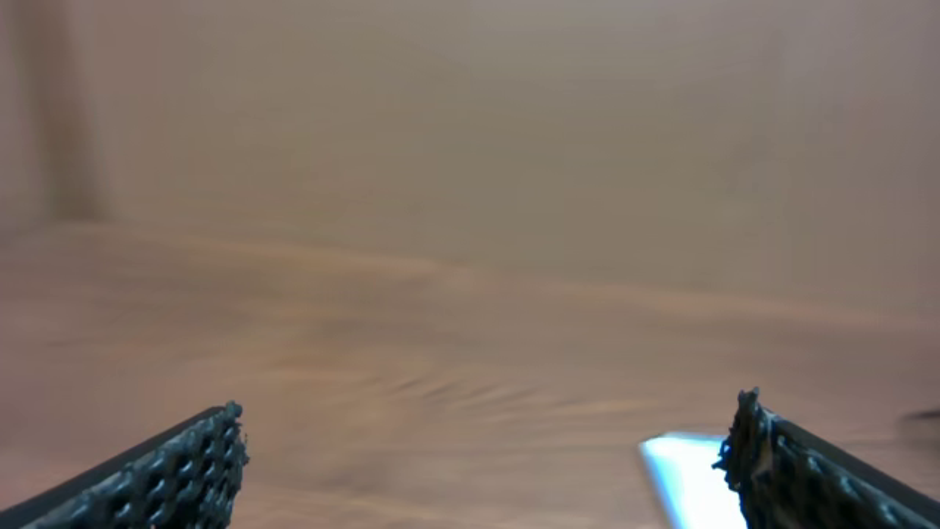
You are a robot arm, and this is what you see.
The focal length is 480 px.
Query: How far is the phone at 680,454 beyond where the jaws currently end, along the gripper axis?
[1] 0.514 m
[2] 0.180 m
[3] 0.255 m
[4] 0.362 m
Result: [2]
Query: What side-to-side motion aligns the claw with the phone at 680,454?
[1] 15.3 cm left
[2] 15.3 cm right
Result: [2]
